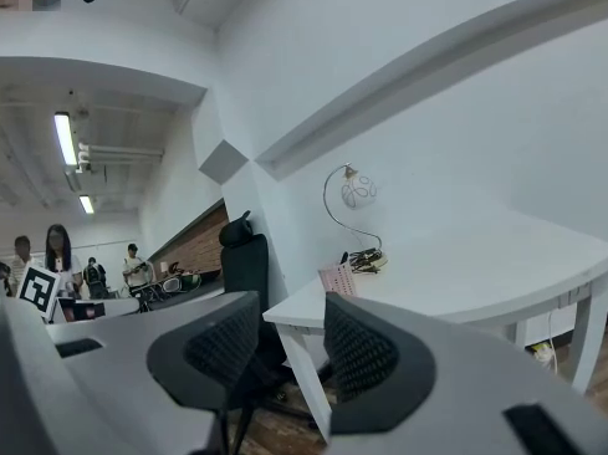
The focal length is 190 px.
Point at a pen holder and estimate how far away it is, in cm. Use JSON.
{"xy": [337, 276], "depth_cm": 44.0}
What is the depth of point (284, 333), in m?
0.503
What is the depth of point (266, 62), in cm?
106.9
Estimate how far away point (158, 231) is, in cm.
327.2
